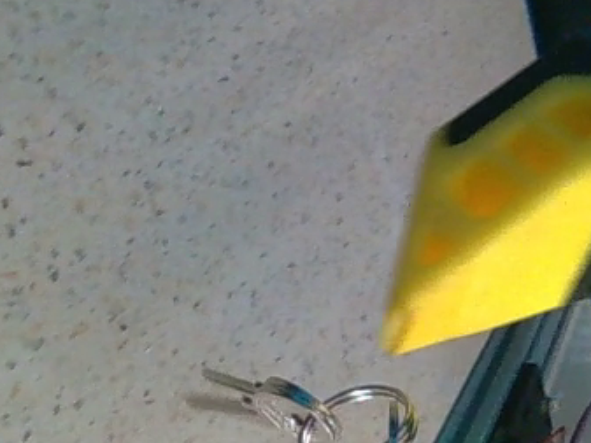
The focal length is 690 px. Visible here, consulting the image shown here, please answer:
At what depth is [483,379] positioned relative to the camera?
429 mm

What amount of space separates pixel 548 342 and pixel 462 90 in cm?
24.0

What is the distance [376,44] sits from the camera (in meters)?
0.343

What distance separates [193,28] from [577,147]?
160 mm

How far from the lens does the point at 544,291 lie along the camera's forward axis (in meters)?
0.141

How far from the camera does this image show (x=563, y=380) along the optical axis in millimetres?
577

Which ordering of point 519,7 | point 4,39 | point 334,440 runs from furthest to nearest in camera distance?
point 519,7 > point 334,440 > point 4,39

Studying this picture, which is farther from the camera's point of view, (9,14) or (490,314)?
(9,14)

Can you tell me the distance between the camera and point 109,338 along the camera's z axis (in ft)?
0.674

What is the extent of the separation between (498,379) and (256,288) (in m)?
0.258

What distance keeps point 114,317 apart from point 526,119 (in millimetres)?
136

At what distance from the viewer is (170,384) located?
0.730 ft

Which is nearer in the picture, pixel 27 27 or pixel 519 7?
pixel 27 27

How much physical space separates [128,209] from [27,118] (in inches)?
1.55

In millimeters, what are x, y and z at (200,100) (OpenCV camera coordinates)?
(-32, -41, 243)

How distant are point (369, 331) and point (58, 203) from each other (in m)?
0.169

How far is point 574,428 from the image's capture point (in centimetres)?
60.8

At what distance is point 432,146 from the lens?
12.5 centimetres

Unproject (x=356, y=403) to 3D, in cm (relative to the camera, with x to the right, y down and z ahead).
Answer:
(2.8, 8.3, 30.8)

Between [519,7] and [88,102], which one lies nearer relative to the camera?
[88,102]

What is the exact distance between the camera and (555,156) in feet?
0.383

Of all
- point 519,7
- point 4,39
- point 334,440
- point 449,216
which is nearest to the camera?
point 449,216

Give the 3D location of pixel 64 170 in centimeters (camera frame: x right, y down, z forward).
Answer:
(-6.3, -1.4, 19.9)
